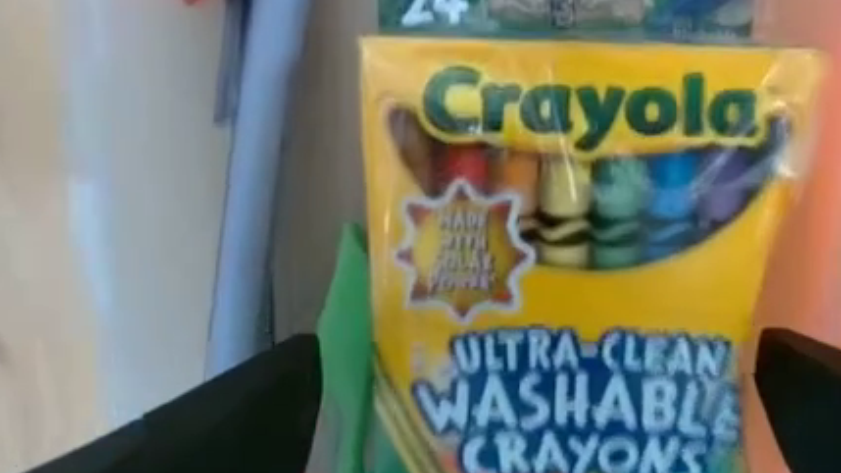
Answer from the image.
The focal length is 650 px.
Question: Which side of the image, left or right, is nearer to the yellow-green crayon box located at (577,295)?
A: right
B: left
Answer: A

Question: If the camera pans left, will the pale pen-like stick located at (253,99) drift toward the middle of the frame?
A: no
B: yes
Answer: B

